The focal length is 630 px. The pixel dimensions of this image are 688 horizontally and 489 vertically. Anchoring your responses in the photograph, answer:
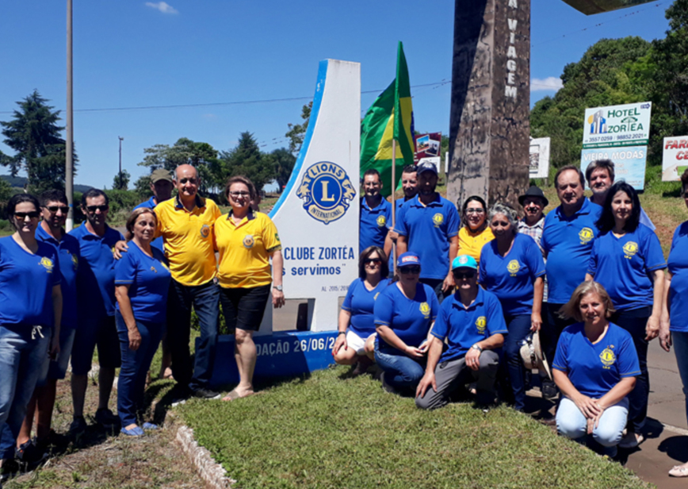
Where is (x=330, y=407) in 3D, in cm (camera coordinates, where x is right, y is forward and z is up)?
(-11, 516, -133)

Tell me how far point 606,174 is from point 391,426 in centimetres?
251

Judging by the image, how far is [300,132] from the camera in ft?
205

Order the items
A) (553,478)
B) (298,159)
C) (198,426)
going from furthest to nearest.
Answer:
(298,159), (198,426), (553,478)

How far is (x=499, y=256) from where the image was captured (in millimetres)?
5089

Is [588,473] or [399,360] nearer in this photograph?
[588,473]

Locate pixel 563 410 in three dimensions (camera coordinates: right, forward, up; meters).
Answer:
(1.49, 4.24, -1.13)

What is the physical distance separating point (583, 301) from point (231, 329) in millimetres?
3147

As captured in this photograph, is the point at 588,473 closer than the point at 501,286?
Yes

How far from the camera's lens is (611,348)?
4.10 m

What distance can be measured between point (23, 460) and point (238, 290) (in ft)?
6.55

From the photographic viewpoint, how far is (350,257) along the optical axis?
704 cm

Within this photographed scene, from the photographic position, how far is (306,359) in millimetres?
6633

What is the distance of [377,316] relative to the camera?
5399 millimetres

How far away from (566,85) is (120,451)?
6180 centimetres

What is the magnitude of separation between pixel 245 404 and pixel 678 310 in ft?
11.1

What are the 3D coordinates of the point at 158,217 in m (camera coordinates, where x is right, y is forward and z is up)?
(-1.55, 5.32, 0.22)

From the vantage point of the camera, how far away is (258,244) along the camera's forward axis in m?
5.42

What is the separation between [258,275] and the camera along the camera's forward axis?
5434 mm

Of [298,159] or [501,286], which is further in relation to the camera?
[298,159]

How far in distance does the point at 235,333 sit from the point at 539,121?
50635mm

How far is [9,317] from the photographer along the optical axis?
3982 mm

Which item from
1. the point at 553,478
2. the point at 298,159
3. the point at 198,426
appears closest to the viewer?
the point at 553,478
